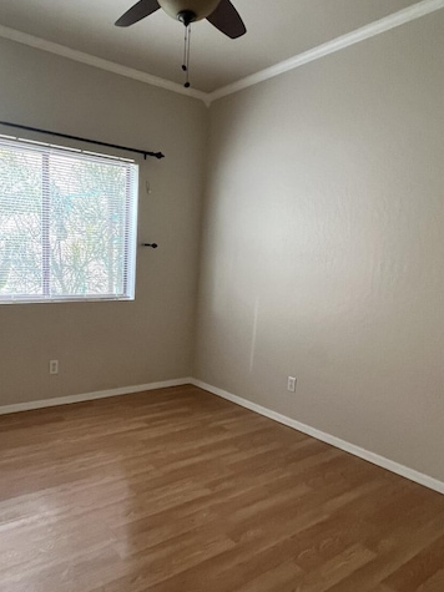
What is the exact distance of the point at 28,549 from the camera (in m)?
1.59

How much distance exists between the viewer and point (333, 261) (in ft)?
10.2

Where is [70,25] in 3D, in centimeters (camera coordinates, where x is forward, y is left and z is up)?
(286, 105, 180)

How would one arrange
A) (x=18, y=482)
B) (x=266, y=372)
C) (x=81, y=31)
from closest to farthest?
(x=18, y=482) → (x=81, y=31) → (x=266, y=372)

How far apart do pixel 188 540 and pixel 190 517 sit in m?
0.17

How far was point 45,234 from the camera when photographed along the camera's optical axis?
3.14m

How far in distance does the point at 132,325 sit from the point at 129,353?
0.85 ft

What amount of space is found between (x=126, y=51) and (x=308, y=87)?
1.38m

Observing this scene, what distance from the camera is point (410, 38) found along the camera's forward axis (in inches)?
108

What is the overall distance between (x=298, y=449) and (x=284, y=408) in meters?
0.50

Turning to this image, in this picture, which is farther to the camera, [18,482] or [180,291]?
[180,291]

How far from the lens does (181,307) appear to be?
4105mm

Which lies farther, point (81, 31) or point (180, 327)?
point (180, 327)

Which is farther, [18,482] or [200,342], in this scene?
[200,342]

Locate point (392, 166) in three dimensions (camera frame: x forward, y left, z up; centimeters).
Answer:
(282, -102, 77)

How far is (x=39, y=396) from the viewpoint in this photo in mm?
3183

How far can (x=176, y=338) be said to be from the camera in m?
4.09

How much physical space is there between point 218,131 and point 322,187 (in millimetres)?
1319

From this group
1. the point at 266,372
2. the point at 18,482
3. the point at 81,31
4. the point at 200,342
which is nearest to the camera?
the point at 18,482

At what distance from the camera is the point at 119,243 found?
363cm

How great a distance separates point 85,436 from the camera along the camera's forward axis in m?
2.74

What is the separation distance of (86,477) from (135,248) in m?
2.08

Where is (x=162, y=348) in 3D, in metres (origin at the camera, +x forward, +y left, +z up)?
(3.99, 0.61, -0.54)
